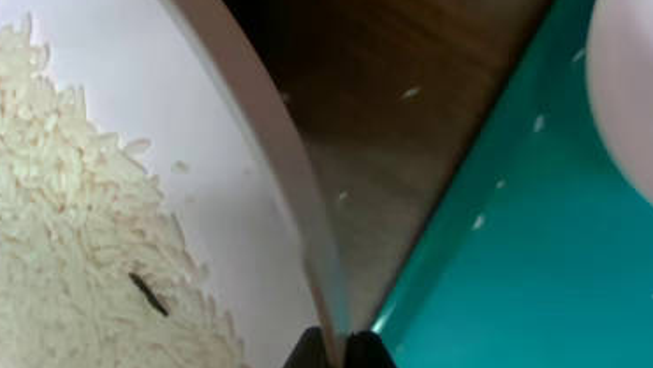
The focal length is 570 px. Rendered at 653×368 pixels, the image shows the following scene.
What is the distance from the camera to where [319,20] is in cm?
23.1

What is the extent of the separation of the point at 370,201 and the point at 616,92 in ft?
0.381

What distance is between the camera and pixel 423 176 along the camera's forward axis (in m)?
0.240

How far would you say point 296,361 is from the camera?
81mm

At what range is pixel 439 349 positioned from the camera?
26.2cm

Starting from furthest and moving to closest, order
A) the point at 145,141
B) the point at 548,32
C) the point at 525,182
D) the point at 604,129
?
the point at 525,182, the point at 548,32, the point at 604,129, the point at 145,141

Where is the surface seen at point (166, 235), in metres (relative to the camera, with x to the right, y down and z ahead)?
(-0.034, 0.011, 0.125)

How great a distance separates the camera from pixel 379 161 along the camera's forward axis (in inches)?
9.60

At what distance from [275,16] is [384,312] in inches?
5.46

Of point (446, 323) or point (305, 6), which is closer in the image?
point (305, 6)

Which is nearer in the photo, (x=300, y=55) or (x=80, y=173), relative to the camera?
(x=80, y=173)

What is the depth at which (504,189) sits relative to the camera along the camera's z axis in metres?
0.227

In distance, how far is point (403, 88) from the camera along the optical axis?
230 mm

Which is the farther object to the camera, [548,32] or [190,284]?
[548,32]

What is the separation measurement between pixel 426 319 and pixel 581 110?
0.371 feet

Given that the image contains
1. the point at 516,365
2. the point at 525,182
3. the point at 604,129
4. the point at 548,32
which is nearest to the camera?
the point at 604,129

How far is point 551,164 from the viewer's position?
0.716 ft

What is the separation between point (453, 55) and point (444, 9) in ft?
0.058

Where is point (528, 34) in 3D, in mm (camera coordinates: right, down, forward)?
(75, -56, 208)

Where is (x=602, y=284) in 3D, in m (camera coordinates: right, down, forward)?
(0.111, 0.040, 0.228)

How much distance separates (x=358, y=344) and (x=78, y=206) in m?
0.073

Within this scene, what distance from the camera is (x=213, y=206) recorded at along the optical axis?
12.0 cm

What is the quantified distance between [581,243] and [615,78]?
3.41 inches
